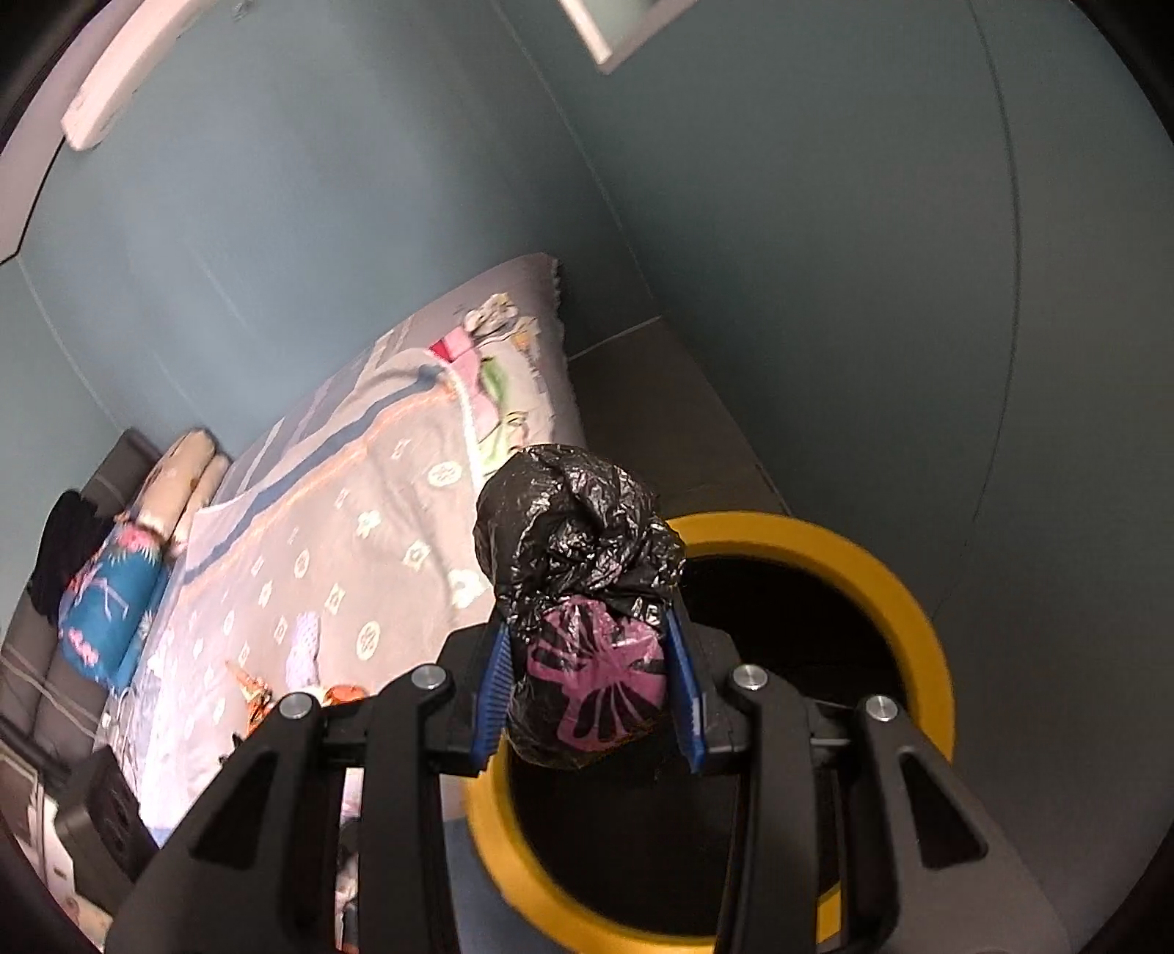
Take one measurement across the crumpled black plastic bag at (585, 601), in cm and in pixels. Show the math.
Actual size: about 4.7 cm
Endpoints: (491, 619), (678, 585)
Size in the image = sqrt((678 - 491)^2 + (619 - 585)^2) = 190 px
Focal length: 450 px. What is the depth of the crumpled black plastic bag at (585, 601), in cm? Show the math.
Depth = focal length * actual size / size in the image = 450 * 4.7 / 190 = 11.1 cm
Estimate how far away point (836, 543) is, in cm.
23.1
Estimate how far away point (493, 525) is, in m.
0.117
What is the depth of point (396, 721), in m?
0.064
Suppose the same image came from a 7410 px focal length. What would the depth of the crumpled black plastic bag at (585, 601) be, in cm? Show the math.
Depth = focal length * actual size / size in the image = 7410 * 4.7 / 190 = 183.3 cm
